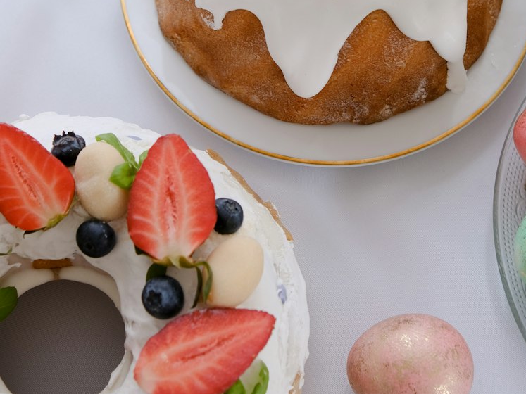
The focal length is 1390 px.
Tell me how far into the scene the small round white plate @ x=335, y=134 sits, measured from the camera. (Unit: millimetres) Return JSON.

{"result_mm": 648}

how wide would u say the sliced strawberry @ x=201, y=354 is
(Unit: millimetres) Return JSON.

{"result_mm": 33}

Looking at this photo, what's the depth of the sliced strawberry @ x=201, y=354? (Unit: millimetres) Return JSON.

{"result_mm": 526}

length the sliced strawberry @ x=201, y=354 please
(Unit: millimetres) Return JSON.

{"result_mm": 57}

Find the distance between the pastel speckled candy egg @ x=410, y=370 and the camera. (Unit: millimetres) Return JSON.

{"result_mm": 577}

